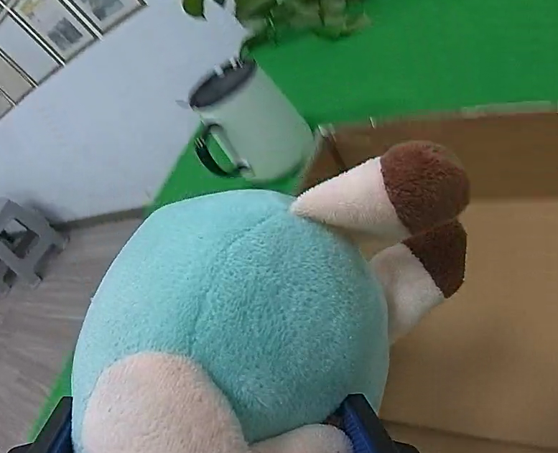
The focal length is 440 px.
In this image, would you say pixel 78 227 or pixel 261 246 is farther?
pixel 78 227

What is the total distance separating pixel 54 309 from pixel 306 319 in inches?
114.27

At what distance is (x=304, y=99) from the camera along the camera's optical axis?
2.062 ft

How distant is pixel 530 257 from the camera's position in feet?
0.97

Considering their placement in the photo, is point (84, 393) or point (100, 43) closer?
point (84, 393)

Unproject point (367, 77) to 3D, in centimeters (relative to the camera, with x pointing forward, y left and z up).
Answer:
(58.2, -12.5, 20.5)

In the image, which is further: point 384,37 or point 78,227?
point 78,227

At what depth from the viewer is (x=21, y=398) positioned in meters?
2.13

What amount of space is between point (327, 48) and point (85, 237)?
2.72 meters

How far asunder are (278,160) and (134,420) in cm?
46.7

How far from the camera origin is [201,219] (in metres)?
0.11

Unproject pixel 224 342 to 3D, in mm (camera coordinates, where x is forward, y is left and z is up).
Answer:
(94, 12, -25)

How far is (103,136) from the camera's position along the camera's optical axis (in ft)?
7.20

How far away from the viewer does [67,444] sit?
0.274 feet

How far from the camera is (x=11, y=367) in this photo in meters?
2.40

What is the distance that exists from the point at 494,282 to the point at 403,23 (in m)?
0.50

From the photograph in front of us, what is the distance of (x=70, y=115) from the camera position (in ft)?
6.97

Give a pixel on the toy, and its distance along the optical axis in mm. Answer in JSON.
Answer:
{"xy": [233, 319], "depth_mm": 96}
